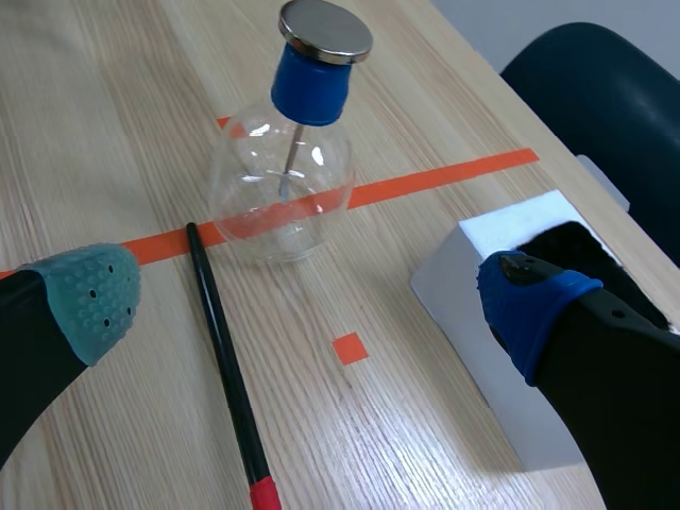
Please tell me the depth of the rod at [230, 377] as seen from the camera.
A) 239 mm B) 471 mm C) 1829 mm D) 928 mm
A
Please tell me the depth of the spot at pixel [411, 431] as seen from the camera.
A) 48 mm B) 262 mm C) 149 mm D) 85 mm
B
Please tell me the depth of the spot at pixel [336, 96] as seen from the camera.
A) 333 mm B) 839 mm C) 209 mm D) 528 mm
C
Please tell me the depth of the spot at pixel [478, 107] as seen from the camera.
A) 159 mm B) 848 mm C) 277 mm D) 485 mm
D
